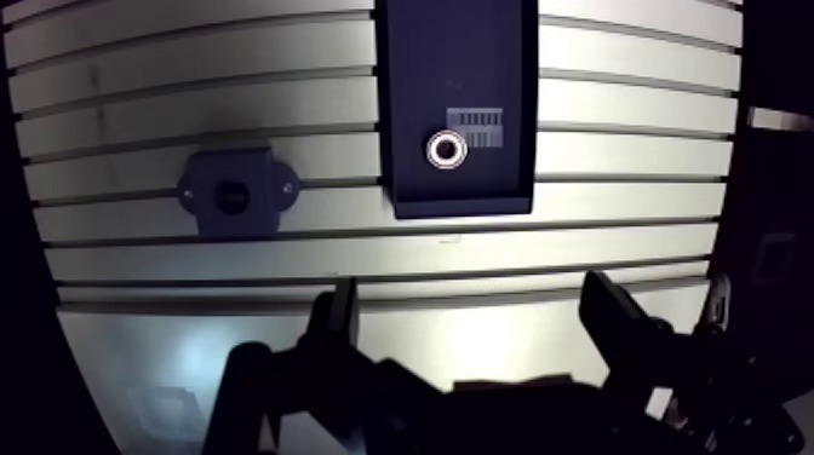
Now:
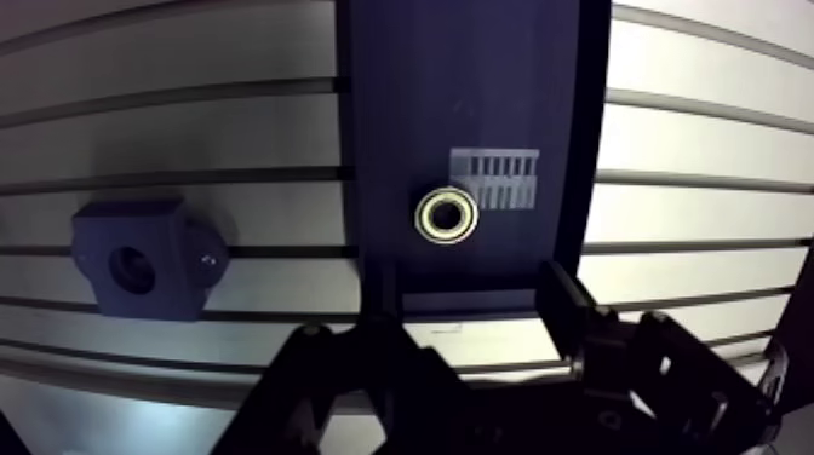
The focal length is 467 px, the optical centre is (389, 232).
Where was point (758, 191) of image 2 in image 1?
[670, 137]
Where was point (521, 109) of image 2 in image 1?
[488, 83]
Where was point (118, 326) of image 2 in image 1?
[203, 252]
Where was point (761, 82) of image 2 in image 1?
[659, 59]
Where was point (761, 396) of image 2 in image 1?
on the gripper
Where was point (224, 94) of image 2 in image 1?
[302, 78]
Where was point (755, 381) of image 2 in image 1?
[702, 299]
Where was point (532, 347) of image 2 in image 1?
[512, 255]
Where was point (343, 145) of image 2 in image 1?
[381, 109]
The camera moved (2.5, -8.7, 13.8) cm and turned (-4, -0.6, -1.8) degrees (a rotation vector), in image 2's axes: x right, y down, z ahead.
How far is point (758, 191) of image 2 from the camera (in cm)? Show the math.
In image 1: (670, 137)
Lens distortion: too large to triangulate
Depth by eye ≈ 26.5 cm
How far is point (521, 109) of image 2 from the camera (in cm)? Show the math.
In image 1: (488, 83)
Lens distortion: too large to triangulate
Depth by eye ≈ 23.5 cm
